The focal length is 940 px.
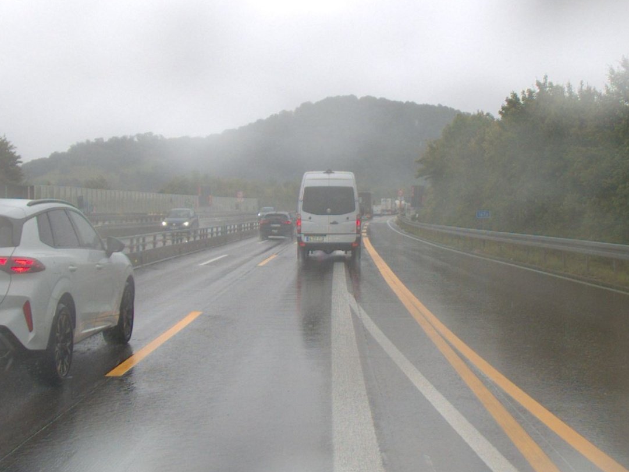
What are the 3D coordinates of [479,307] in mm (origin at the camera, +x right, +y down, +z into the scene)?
(6501, 2667, 36802)

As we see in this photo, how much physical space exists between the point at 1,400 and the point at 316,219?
827 inches

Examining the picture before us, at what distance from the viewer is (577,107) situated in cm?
3818

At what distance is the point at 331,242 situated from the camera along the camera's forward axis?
27.9m

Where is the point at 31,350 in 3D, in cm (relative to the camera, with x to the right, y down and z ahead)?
(-213, 82, 718)

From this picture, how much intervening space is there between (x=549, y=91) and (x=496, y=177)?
325 inches

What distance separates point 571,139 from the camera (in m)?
37.8

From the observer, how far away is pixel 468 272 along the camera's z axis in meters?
37.0

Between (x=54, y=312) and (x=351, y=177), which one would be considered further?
(x=351, y=177)

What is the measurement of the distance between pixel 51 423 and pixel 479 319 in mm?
30951

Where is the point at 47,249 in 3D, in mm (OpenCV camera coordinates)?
(-2049, 98, 7273)

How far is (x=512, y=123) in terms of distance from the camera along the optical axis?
4552cm

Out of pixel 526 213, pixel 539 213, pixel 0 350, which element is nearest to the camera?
pixel 0 350

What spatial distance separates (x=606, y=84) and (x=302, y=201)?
13.4 meters

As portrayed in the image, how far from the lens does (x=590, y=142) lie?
37.3m

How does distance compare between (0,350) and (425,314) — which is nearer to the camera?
(0,350)

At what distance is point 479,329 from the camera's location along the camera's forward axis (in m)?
36.6

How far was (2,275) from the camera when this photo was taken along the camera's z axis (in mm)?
7165

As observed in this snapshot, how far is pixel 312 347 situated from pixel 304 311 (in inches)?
40.8

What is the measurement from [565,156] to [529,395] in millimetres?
30962

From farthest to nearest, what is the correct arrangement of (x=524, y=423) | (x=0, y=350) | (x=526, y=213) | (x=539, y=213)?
1. (x=526, y=213)
2. (x=539, y=213)
3. (x=0, y=350)
4. (x=524, y=423)

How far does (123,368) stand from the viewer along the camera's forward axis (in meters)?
9.03

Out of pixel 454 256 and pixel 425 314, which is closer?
pixel 425 314
